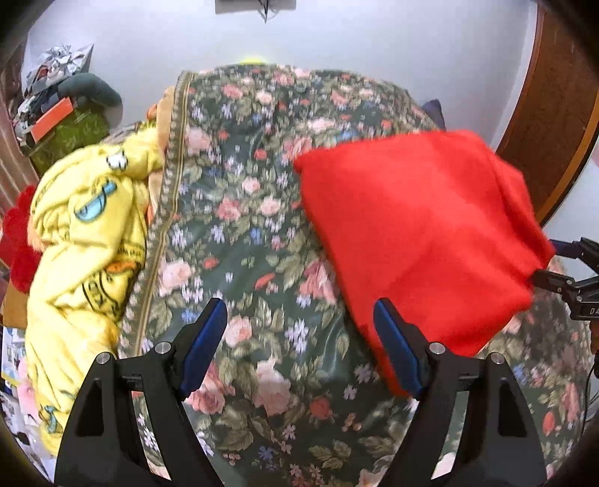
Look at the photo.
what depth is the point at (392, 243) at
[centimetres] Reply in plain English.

Its depth is about 15.2 centimeters.

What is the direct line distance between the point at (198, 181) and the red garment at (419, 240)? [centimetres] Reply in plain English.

My estimate is 36.5 centimeters.

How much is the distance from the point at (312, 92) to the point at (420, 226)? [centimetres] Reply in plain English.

~48.0 centimeters

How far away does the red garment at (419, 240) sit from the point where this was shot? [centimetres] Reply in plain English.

14.1 centimeters or so.

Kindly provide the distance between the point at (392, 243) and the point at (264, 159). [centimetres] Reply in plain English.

They're about 33.0 centimeters apart.

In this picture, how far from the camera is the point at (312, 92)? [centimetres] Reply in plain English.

Maybe 47.3 centimeters.

